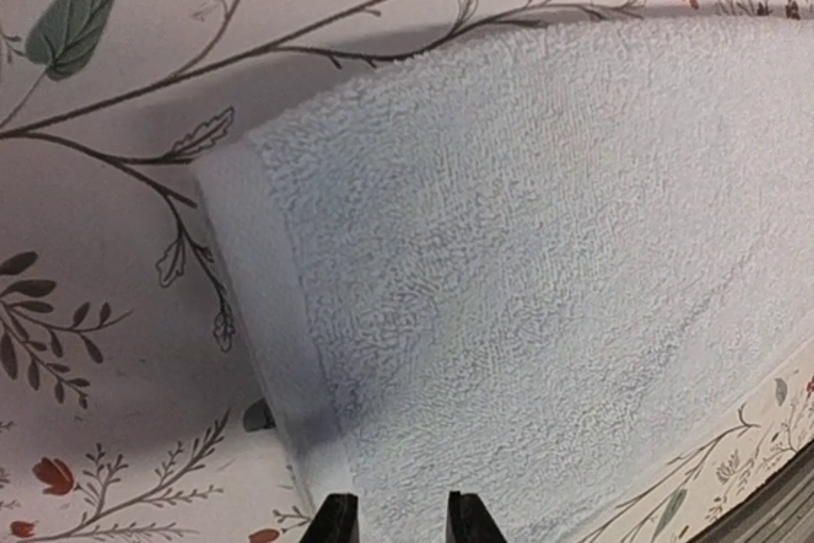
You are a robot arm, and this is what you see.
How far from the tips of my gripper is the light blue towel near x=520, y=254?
72 mm
